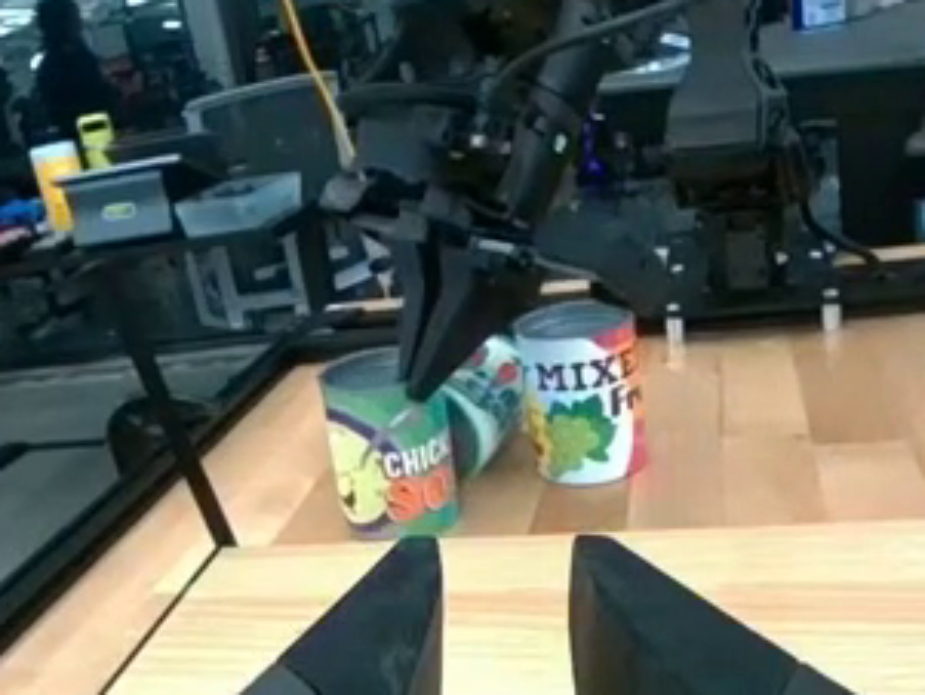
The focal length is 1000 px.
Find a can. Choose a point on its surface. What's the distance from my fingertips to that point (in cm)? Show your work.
Where the fingertips would meet: pixel (501, 576), depth ≈ 11.0 cm
Can: pixel (579, 333), depth ≈ 51.2 cm
Forward = object depth − fingertip depth = 51.2 − 11.0 = 40.2 cm
Right of the fingertips ≈ 7.7 cm
Down from the fingertips ≈ -5.4 cm
Straight-line distance = √(forward² + right² + down²) = √(40.2² + 7.7² + (-5.4)²) = 41.3 cm
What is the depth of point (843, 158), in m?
1.017
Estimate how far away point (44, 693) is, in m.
0.438
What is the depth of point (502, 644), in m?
0.339
